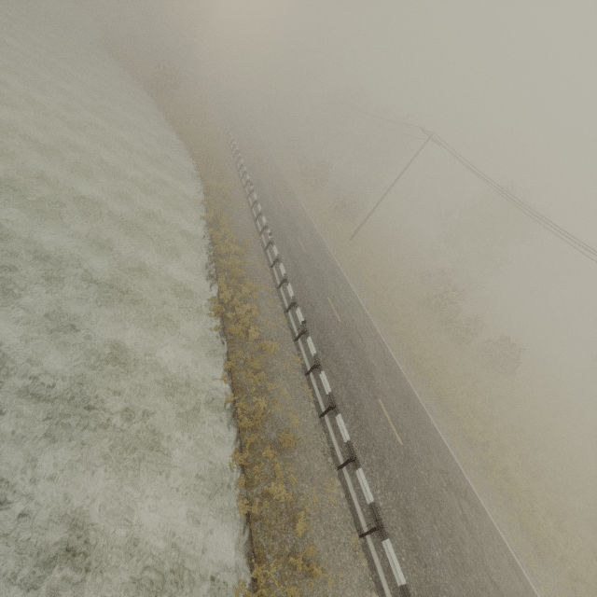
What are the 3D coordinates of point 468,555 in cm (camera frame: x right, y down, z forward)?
(615, 929, 1079)

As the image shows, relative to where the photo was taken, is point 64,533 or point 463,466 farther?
point 463,466

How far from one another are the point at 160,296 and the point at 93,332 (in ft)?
10.9

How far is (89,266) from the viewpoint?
12539 millimetres

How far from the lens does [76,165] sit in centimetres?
1747

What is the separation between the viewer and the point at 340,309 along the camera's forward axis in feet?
63.9

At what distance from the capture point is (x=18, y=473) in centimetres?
704

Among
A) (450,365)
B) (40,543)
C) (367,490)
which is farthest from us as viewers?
(450,365)

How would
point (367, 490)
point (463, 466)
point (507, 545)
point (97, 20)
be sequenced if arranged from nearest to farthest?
1. point (367, 490)
2. point (507, 545)
3. point (463, 466)
4. point (97, 20)

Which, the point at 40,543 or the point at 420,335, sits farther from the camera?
the point at 420,335

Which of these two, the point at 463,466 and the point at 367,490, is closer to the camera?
the point at 367,490

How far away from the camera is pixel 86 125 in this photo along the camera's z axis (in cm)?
2175

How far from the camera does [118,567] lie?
267 inches

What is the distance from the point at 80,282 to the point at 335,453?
11.9 meters

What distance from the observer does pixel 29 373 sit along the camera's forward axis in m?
8.63

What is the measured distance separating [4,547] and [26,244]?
33.6 ft

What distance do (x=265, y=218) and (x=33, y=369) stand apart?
16.6 m

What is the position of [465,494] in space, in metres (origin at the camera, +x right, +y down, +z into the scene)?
(7.27, 8.57, 13.03)

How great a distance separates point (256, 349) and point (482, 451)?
1401cm
